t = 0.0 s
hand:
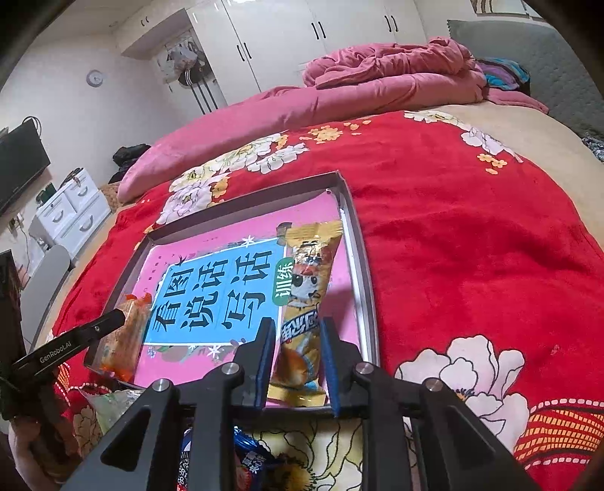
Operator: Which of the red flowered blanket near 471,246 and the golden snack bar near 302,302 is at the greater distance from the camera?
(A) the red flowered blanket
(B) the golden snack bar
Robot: A
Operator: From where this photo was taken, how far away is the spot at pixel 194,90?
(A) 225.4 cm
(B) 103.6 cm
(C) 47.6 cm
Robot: A
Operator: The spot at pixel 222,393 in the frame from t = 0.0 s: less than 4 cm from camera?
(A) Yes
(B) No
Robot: B
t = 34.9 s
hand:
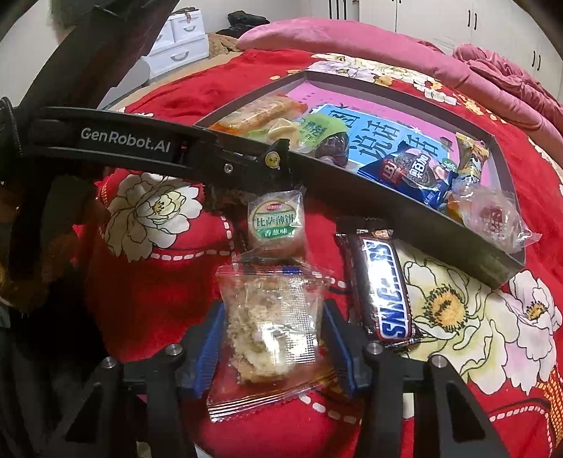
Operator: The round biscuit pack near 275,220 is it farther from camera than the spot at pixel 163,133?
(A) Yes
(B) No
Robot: A
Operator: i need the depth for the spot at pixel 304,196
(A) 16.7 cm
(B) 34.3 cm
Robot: A
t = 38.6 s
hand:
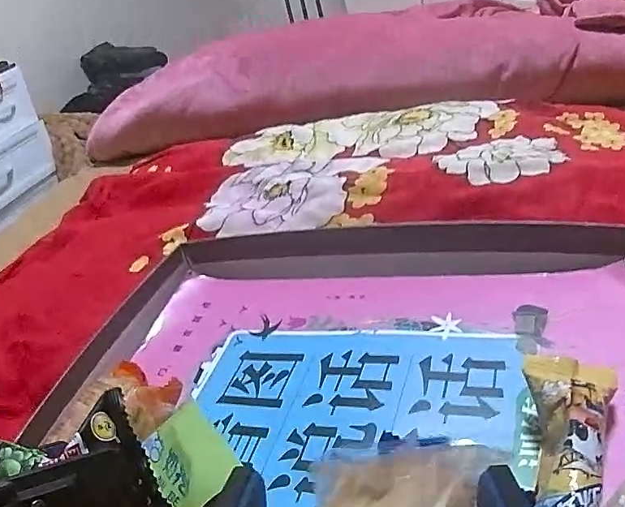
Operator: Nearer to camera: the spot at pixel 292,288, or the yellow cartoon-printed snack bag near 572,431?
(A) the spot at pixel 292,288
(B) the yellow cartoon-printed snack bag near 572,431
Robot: B
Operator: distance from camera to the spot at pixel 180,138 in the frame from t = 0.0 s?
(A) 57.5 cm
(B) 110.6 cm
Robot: A
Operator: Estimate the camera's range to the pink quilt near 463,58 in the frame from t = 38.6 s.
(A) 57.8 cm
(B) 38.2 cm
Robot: A
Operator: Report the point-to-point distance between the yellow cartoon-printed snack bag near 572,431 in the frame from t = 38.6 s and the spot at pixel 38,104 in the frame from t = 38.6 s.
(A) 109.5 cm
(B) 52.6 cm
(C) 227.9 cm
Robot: C
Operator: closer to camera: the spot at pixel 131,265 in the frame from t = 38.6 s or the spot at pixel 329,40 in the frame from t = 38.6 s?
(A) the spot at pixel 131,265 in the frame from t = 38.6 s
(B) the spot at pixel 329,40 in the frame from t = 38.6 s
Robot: A
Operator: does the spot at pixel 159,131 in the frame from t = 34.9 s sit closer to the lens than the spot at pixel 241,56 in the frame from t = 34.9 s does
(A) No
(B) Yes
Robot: B
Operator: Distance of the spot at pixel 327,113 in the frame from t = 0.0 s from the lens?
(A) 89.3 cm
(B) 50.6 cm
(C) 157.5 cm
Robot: B
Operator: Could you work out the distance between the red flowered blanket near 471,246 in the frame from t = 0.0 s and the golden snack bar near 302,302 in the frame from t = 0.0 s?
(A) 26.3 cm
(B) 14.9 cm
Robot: B
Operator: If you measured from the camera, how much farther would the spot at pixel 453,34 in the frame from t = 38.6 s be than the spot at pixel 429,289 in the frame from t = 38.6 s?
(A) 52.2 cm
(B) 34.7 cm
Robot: B
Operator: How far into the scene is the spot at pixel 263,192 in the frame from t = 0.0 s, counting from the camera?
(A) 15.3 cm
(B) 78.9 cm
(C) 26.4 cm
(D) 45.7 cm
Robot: C
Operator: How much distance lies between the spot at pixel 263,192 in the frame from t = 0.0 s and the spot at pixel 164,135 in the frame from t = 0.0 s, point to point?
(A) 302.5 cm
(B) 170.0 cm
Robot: A
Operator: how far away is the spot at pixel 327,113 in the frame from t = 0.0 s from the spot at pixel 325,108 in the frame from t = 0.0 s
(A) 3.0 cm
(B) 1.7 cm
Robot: B
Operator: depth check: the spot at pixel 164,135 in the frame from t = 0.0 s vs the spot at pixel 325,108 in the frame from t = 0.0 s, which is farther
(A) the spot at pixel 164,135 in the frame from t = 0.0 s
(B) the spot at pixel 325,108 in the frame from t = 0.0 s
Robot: A
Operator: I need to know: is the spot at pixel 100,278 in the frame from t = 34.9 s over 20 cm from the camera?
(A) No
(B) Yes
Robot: A
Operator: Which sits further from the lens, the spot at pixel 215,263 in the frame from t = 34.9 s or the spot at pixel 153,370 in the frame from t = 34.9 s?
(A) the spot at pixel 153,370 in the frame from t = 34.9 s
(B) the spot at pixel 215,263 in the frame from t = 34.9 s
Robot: B
